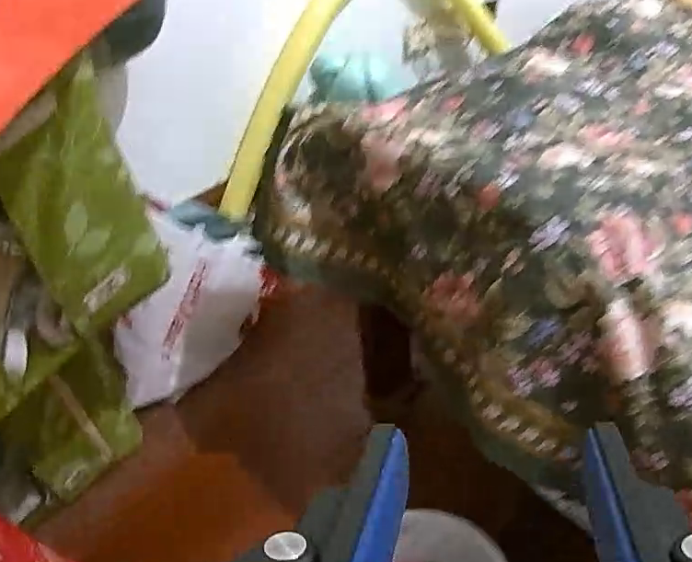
Which object lies further away from the lens, the surface at (256, 92) or the surface at (82, 49)?
surface at (256, 92)
How far does the camera sit from the surface at (201, 194)? Use millimeters. A rough figure will do. Leave out the unit.
1146
What's the camera's distance to the surface at (247, 518)? Use millimeters. A rough figure will do. Leave out the unit.
753
How far from the camera would you say the surface at (342, 42) is? Use millimeters. A rough figure will do. Leave out the unit.
1117
Check whether the distance from the camera to the surface at (414, 192) exceeds 800 mm.
Nope
How far does the surface at (557, 175) lie from the point of view of this shot? Use millimeters. A rough figure will do. Leave out the unit.
431
